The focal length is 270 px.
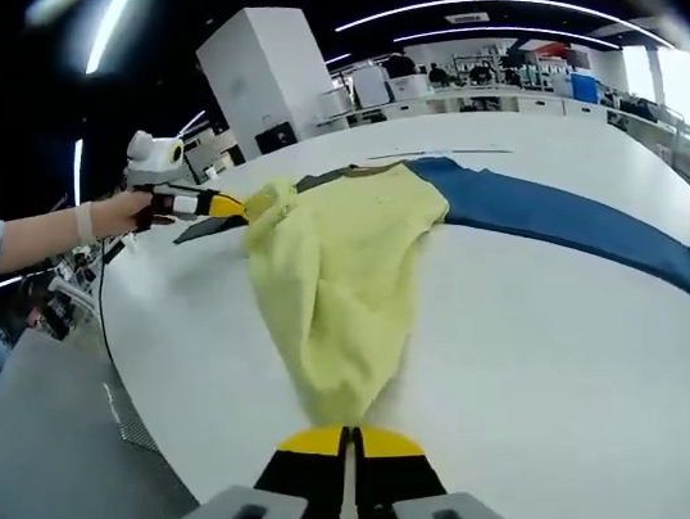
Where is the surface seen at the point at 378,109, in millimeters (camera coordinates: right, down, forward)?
(305, -1395, 2223)

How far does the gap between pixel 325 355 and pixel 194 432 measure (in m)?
0.115

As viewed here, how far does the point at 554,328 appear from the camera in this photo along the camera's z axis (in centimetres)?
11.9

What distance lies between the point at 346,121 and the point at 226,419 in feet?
9.939

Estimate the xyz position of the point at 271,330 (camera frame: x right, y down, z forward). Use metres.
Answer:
(-0.057, 0.054, 0.199)

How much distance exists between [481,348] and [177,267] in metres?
0.475

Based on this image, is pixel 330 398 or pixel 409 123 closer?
pixel 330 398

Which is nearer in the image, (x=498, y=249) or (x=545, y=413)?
(x=545, y=413)

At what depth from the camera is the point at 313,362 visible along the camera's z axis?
151 mm

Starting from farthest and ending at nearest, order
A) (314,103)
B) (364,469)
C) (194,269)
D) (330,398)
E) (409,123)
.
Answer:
(314,103) → (409,123) → (194,269) → (330,398) → (364,469)

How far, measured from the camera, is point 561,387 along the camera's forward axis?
3.63 inches

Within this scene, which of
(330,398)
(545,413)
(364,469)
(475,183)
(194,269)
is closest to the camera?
(364,469)

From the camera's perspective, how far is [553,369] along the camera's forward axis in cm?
10.1

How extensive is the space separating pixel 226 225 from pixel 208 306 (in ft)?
0.838

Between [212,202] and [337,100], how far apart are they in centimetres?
247.1

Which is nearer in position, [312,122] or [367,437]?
[367,437]

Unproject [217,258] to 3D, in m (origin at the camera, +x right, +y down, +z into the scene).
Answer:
(-0.186, -0.005, 0.366)

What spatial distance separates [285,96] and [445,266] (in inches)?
111.39

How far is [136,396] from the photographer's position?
18.9 cm

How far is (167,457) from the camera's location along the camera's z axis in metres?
0.125

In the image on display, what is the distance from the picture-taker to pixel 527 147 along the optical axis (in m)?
0.383

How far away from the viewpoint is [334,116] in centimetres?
245.3

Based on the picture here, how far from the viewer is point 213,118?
2988 millimetres
